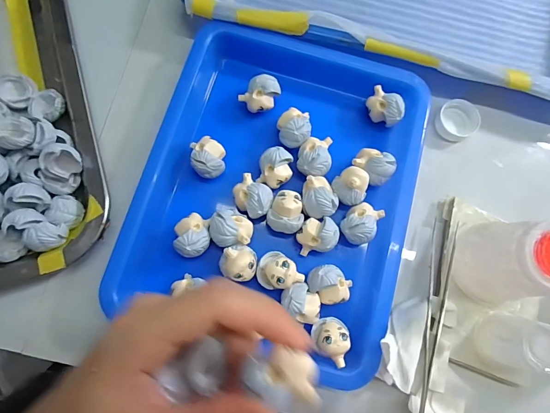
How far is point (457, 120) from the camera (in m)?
0.265
